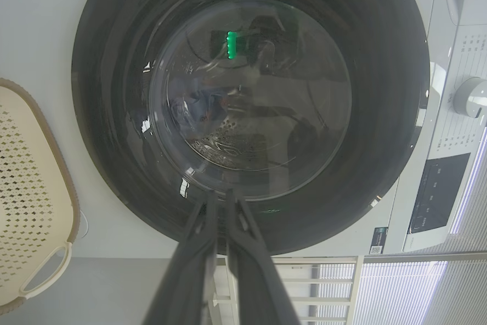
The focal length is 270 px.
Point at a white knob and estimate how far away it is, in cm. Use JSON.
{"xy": [475, 96], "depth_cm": 40.6}
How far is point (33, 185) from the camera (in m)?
0.488
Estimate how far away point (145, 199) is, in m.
0.445
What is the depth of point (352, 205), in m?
0.431
